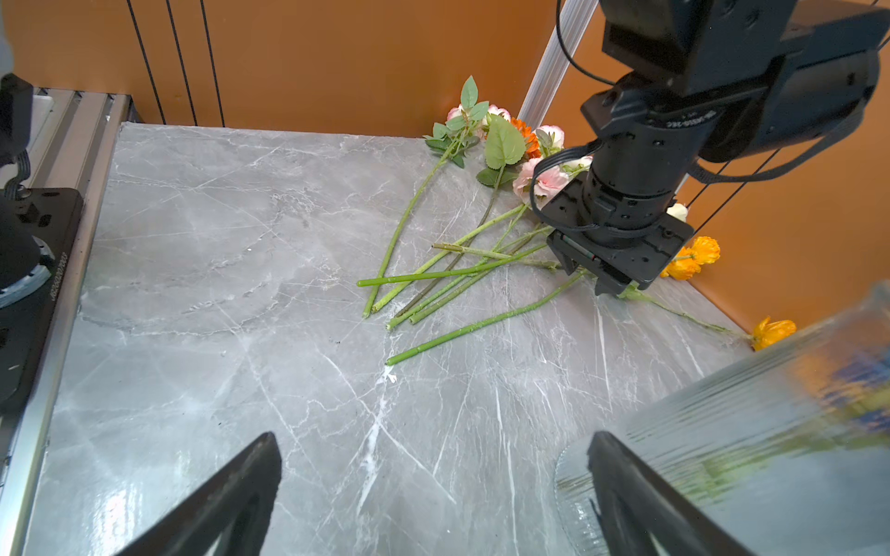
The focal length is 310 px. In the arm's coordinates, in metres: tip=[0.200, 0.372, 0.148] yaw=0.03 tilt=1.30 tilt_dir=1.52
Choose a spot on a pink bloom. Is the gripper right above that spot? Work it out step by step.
Pink bloom: at (548, 184)
Spot straight below the gripper: (370, 536)
Offset right in the picture: about 0.190 m
Offset up in the picture: about 0.359 m
Picture right, in the arm's axes = (cos(yaw), sin(yaw)) = (cos(0.03), sin(0.03)) = (1.000, 0.030)
Picture up, in the arm's axes = (-sin(yaw), cos(yaw)) = (-0.030, 1.000)
Move = offset right * picture right + offset up * picture up = 0.190 * (1.000, 0.030) + 0.359 * (-0.030, 1.000) = (0.179, 0.365) m
New position = tip + move = (0.200, 0.372) + (0.179, 0.365) = (0.379, 0.737) m
Distance to move = sqrt(0.179^2 + 0.365^2) = 0.407 m
Lined up (within 0.02 m)? 0.407 >= 0.02, so no
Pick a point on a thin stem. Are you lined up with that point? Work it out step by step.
Thin stem: at (474, 327)
Spot straight below the gripper: (370, 536)
Offset right in the picture: about 0.080 m
Offset up in the picture: about 0.155 m
Picture right, in the arm's axes = (cos(yaw), sin(yaw)) = (cos(0.03), sin(0.03)) = (1.000, 0.030)
Picture up, in the arm's axes = (-sin(yaw), cos(yaw)) = (-0.030, 1.000)
Move = offset right * picture right + offset up * picture up = 0.080 * (1.000, 0.030) + 0.155 * (-0.030, 1.000) = (0.075, 0.157) m
New position = tip + move = (0.200, 0.372) + (0.075, 0.157) = (0.275, 0.529) m
Distance to move = sqrt(0.075^2 + 0.157^2) = 0.174 m
Lined up (within 0.02 m)? 0.174 >= 0.02, so no
